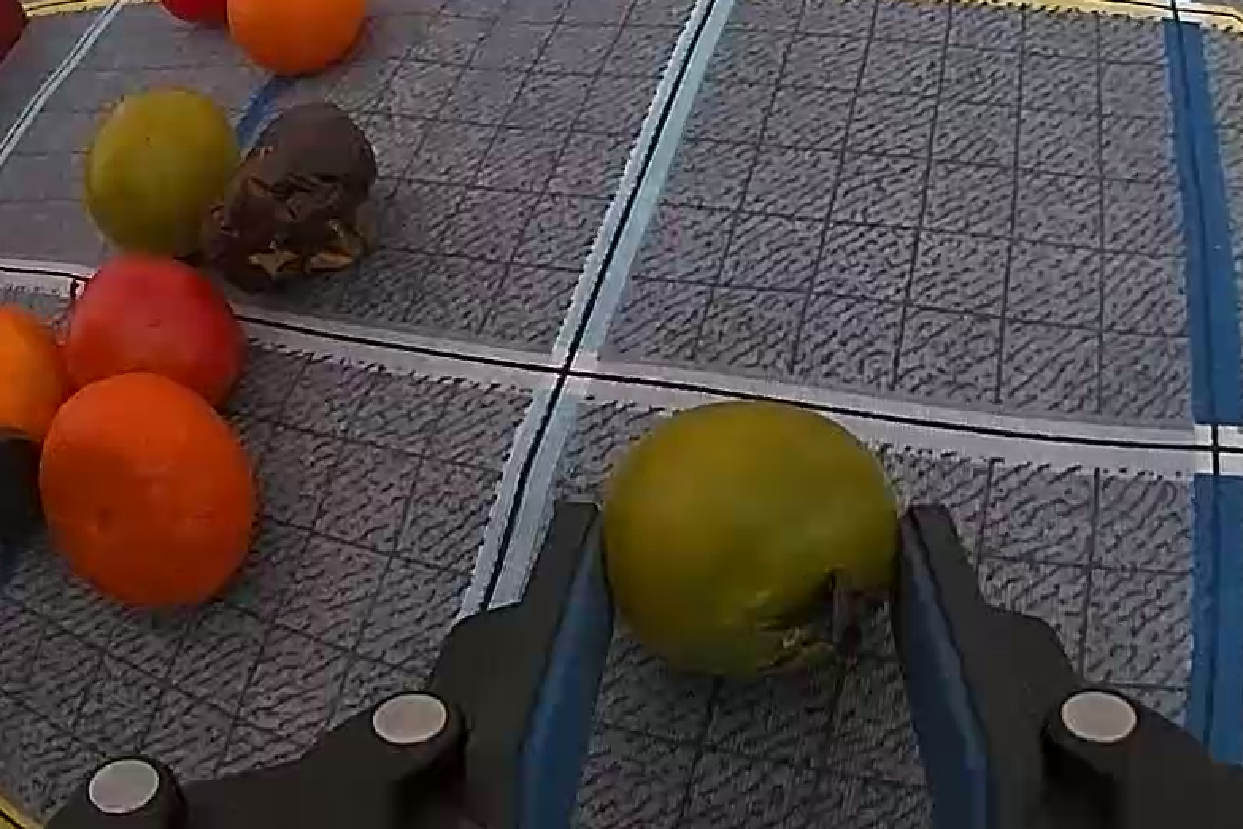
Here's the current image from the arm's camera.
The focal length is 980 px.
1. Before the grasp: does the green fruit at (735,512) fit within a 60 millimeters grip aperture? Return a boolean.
True
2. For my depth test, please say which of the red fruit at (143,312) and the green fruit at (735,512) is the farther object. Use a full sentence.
For the red fruit at (143,312) versus the green fruit at (735,512), the deeper object is the red fruit.
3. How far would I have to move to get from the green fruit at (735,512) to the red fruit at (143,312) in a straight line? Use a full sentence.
In the real scene, the green fruit at (735,512) and the red fruit at (143,312) are separated by 112 millimeters, point to point.
